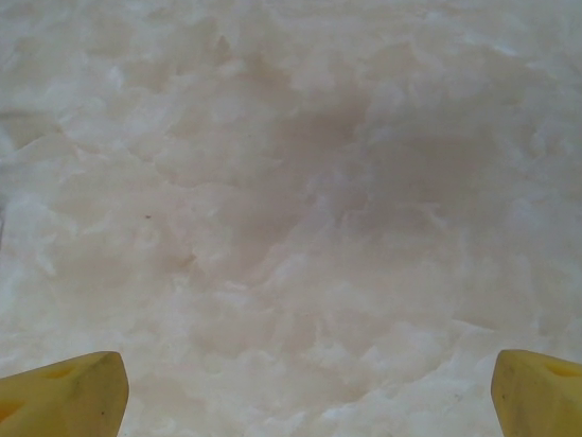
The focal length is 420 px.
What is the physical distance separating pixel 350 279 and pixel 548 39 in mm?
202

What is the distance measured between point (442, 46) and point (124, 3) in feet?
0.74

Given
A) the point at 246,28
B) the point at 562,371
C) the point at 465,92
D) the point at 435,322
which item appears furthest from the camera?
the point at 246,28

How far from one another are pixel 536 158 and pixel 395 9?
0.14m

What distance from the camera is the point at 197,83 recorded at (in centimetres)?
27.7

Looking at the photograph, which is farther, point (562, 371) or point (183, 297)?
point (183, 297)

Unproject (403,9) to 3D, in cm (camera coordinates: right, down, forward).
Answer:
(7.6, -14.1, 27.5)

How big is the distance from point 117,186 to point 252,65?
4.61 inches

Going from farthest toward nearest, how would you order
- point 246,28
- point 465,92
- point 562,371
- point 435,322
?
point 246,28 → point 465,92 → point 435,322 → point 562,371

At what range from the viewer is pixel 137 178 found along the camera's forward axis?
264 mm

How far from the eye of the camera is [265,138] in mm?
261

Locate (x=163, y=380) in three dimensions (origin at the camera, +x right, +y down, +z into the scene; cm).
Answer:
(-6.9, 8.8, 23.0)

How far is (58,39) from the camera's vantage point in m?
0.30

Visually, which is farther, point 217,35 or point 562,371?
point 217,35

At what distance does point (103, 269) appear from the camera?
0.25 meters

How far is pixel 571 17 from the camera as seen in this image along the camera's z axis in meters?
0.26

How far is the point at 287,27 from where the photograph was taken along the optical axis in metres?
0.28

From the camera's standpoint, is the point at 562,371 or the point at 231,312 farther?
the point at 231,312

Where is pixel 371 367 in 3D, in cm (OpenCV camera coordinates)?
(4.3, 7.9, 21.9)

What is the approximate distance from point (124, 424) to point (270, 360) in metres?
0.09

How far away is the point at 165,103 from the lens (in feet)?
0.91

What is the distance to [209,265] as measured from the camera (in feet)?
0.80

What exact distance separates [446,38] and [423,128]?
0.222 ft
